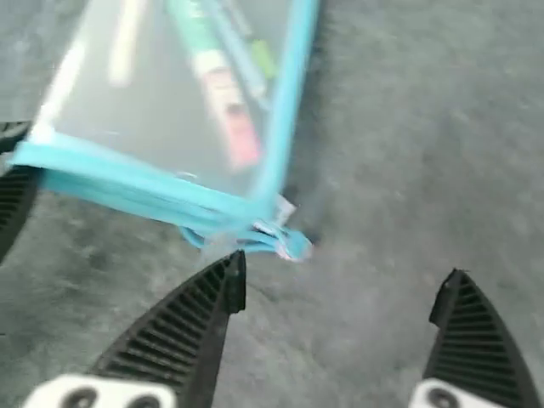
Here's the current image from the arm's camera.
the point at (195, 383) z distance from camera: 0.082 m
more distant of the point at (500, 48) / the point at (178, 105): the point at (500, 48)
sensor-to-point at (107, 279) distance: 0.266 m
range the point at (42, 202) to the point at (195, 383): 0.233 m
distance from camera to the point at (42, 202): 0.261 m
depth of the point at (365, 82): 0.280 m
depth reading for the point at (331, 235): 0.281 m
